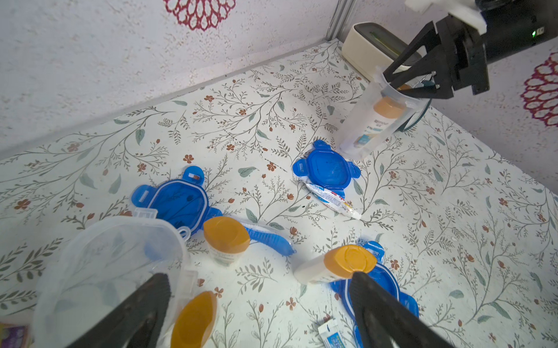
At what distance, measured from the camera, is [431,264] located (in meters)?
0.303

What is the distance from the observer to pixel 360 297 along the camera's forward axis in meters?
0.086

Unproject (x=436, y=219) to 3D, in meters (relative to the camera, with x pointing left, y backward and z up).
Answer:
(-0.306, -0.348, -0.080)

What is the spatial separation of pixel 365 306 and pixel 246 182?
0.247 m

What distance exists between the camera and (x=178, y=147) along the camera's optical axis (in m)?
0.329

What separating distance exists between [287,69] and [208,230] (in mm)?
443

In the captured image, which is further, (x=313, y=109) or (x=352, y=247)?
(x=313, y=109)

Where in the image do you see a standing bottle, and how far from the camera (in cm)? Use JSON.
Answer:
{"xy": [226, 237], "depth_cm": 15.9}

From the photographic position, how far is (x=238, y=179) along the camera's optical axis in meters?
0.317

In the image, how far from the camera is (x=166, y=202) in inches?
10.93

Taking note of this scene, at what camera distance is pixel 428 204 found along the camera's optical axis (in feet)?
1.182

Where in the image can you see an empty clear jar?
(108, 271)

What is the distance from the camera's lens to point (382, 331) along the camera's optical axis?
7.5 cm

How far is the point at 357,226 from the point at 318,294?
0.118m

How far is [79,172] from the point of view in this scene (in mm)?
284

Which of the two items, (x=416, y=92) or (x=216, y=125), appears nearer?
(x=416, y=92)

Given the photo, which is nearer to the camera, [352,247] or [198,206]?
[352,247]

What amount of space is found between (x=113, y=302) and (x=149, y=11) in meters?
0.378

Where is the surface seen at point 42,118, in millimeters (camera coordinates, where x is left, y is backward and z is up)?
(338, -295, 77)
